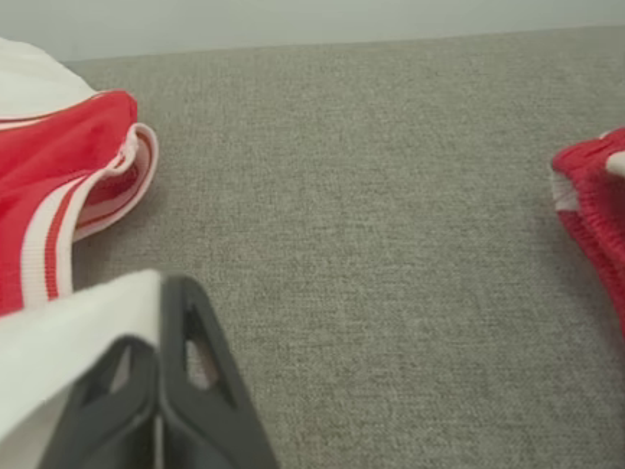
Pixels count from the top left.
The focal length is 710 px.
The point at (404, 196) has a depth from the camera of 8 inches.
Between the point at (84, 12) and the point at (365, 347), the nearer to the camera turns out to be the point at (365, 347).
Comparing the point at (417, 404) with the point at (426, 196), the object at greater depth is the point at (426, 196).
